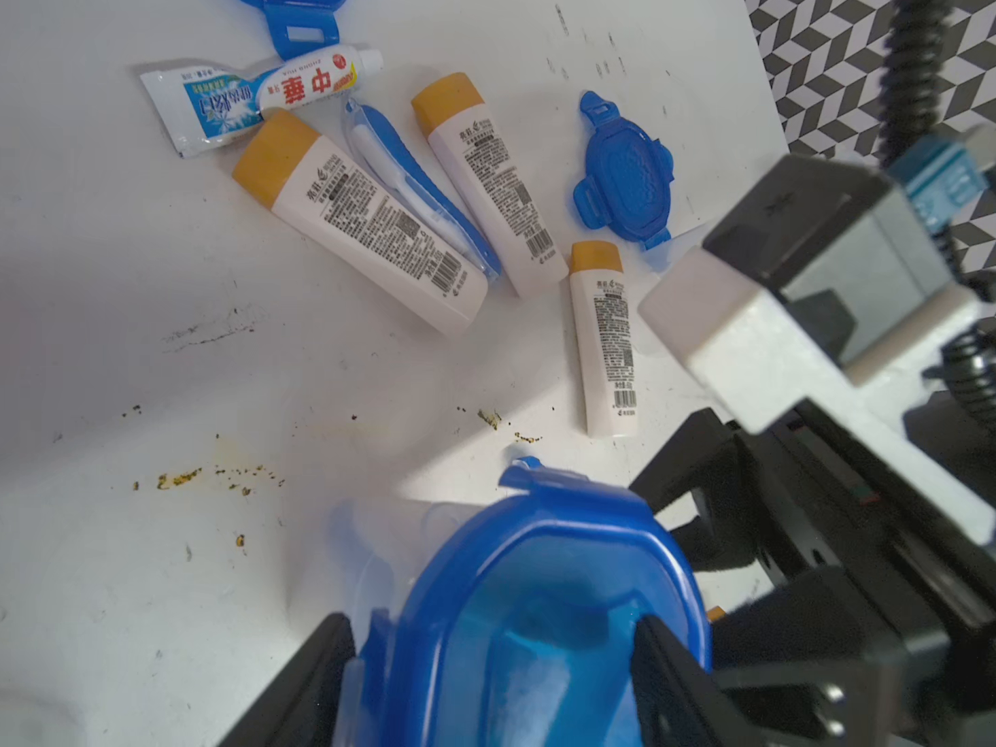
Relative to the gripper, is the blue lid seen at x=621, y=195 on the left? No.
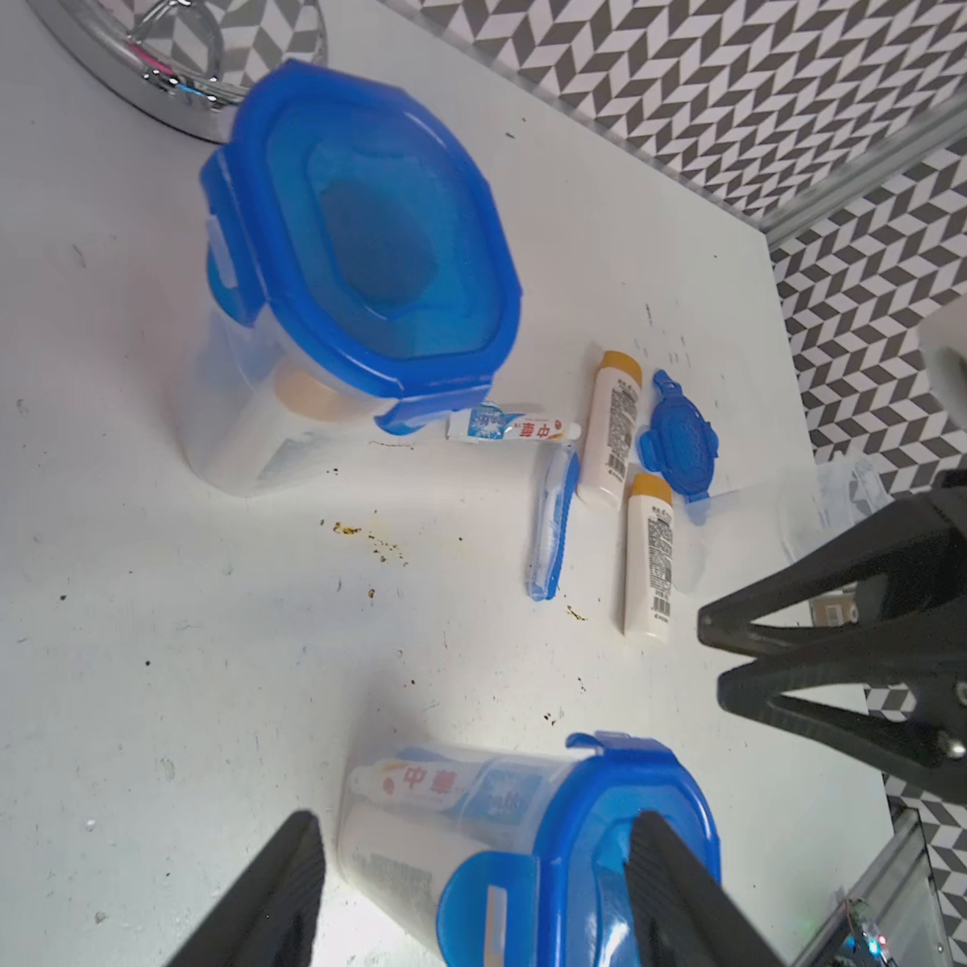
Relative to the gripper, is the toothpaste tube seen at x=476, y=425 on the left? No.
